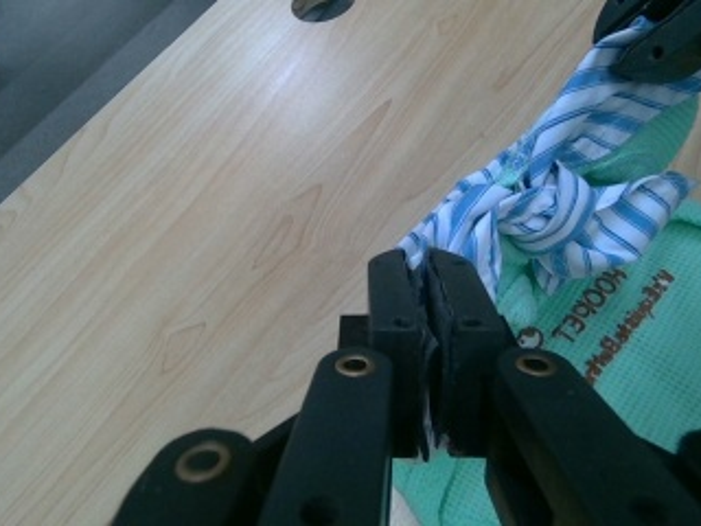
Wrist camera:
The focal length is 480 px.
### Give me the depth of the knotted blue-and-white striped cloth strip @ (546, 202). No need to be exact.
The knotted blue-and-white striped cloth strip @ (546, 202) sits about 10 cm away.

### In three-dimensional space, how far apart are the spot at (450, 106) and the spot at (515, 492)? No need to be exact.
approx 25 cm

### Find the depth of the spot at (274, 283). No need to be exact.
The spot at (274, 283) sits about 25 cm away.

